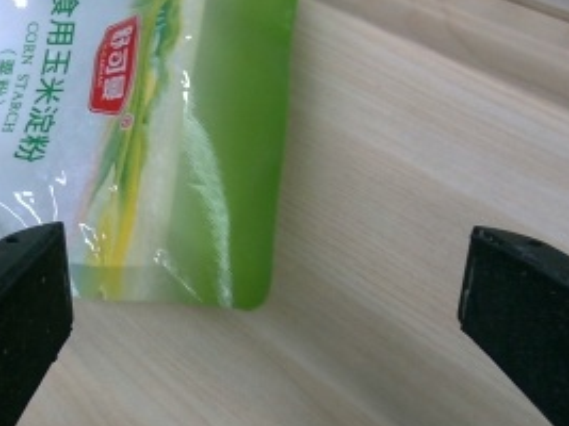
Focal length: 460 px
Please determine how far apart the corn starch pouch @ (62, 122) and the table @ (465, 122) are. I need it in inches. ~5.7 inches
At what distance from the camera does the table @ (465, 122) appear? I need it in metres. The camera is 0.179 metres from the table @ (465, 122).
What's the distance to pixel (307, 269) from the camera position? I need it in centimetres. Looks like 17.2 centimetres.
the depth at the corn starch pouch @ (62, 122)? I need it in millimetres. About 154 millimetres.
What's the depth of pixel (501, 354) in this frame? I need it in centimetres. Somewhere near 9.0 centimetres.
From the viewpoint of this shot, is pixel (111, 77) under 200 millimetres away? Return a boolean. true
